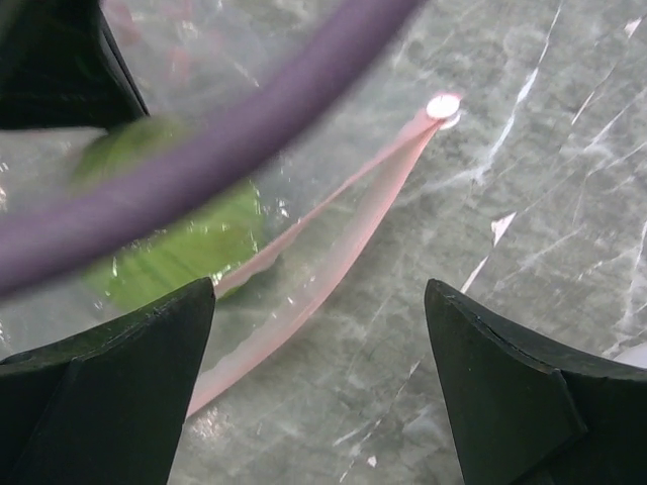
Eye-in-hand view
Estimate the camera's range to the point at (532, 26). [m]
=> I'd estimate 0.295 m.
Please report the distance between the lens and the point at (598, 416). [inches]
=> 2.1 in.
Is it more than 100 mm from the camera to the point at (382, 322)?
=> Yes.
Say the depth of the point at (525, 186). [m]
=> About 0.263 m from the camera.
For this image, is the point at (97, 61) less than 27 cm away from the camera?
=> Yes.
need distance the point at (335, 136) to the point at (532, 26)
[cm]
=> Estimated: 17.6 cm.
